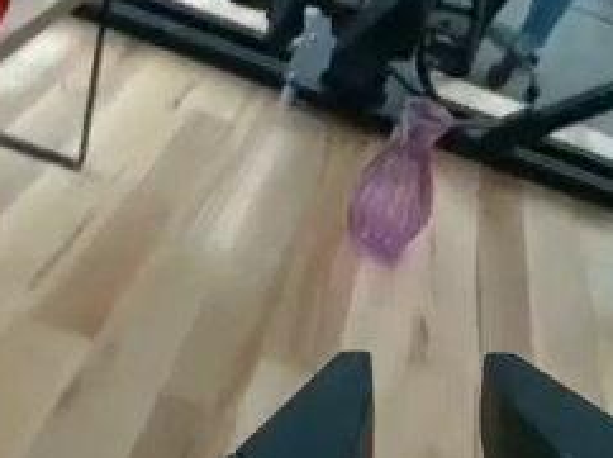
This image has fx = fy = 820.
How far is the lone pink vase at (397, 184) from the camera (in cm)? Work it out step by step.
True size ≈ 12.1 cm
Edges: (373, 258), (427, 97)
Size in pixels = sqrt((427 - 373)^2 + (258 - 97)^2) = 170 px
Depth = focal length * true size / size in pixels = 820 * 12.1 / 170 = 58.4 cm
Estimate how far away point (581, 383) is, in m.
0.556
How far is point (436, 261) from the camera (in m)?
0.622
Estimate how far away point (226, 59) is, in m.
0.764
